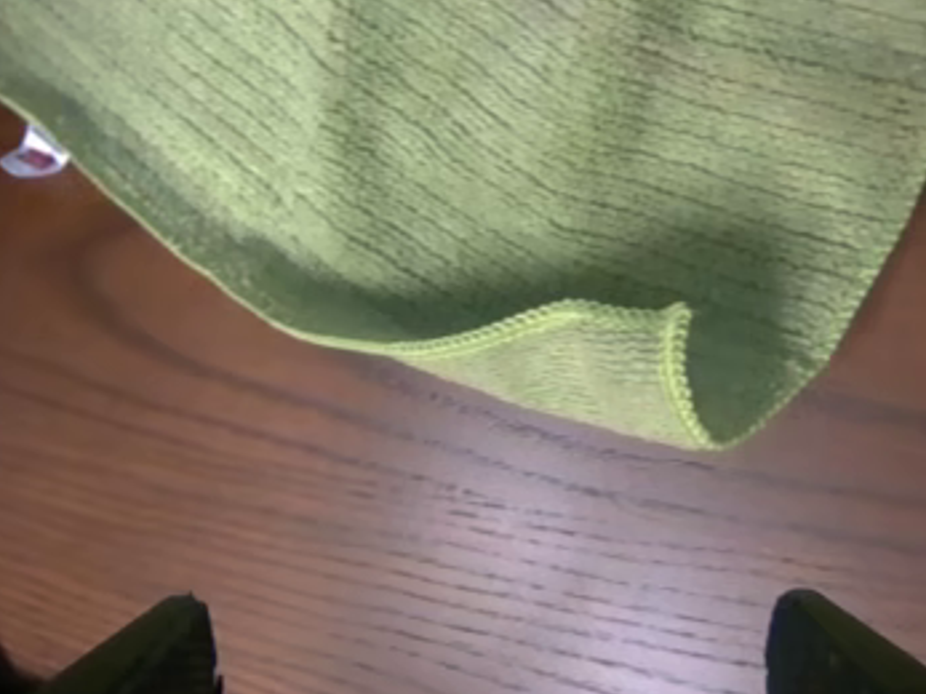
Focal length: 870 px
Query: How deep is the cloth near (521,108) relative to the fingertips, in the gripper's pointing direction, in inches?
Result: ~6.4 inches
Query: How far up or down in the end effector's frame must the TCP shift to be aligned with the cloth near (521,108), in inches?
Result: 1.3 inches up
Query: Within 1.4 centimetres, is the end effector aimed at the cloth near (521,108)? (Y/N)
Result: N
